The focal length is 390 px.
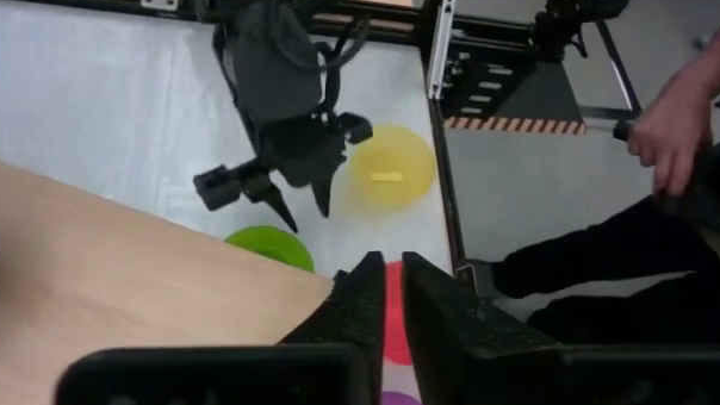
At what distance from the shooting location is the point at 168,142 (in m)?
0.518

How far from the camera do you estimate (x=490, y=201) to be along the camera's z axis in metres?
1.717

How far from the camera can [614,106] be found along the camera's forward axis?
7.177 feet

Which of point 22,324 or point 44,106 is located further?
point 44,106

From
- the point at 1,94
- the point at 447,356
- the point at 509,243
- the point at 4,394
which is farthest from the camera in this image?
the point at 509,243

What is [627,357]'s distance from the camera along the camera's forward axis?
0.115 feet

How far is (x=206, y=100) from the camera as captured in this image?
550 mm

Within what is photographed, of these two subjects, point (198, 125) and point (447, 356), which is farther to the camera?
point (198, 125)

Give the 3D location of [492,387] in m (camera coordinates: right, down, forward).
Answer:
(0.017, 0.024, 0.050)

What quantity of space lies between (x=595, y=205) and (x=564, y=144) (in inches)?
13.57

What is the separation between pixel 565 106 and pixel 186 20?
2.012m

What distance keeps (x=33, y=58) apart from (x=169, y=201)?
0.273 meters

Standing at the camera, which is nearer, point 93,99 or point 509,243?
point 93,99

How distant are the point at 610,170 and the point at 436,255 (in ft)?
6.097

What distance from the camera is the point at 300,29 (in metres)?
0.278

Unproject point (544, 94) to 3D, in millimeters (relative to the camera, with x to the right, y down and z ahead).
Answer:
(979, -573, 2047)

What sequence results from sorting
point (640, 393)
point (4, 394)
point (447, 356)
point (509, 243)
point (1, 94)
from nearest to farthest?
point (640, 393) < point (447, 356) < point (4, 394) < point (1, 94) < point (509, 243)

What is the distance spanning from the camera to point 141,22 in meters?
0.570

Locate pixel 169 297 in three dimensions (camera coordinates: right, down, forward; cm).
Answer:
(-15.9, 7.9, 31.9)

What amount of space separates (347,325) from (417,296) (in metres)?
0.023

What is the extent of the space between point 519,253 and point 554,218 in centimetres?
55.1

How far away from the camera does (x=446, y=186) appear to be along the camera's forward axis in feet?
1.918

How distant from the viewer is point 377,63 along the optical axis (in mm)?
642
